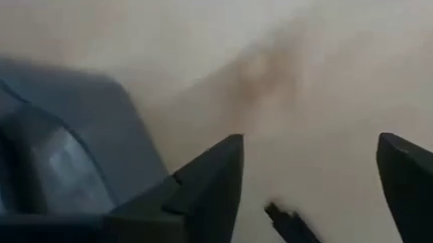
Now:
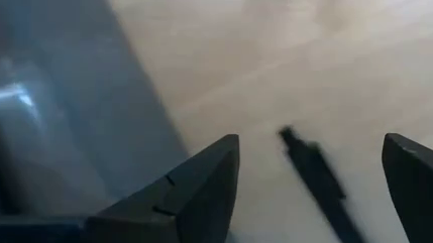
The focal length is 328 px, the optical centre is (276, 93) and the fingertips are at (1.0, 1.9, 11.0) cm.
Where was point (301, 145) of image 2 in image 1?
[285, 216]
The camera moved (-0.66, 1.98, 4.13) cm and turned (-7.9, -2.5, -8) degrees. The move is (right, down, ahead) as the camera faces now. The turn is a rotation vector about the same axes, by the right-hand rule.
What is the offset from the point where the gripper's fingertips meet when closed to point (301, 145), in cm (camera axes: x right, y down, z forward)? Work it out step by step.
Same point in image 1: (285, 216)
Lens distortion: small
Without the rotation = (285, 216) rotated by (7.9, 2.5, 8) degrees = (285, 168)
Shift in y = 168 - 145 = 23 px
Pixels from centre = 168 - 93 = 75 px
Depth = (focal length × move down - pixels from centre × move ahead) / shift = (328 × 1.98 - 75 × 4.13) / 23 = (649.44 - 309.75) / 23 = 339.69 / 23 = 14.8 cm
Right of the camera = (x - centre x) × depth / focal length = (301 - 276) × 14.8 / 328 = 1.1 cm
Down from the camera = (y - centre y) × depth / focal length = (145 - 93) × 14.8 / 328 = 2.3 cm
Offset = (right, down, depth) - fingertips = (1.1, 2.3, 14.8) - (1.0, 1.9, 11.0) = (0.1, 0.4, 3.8) cm
Between the fingers? no
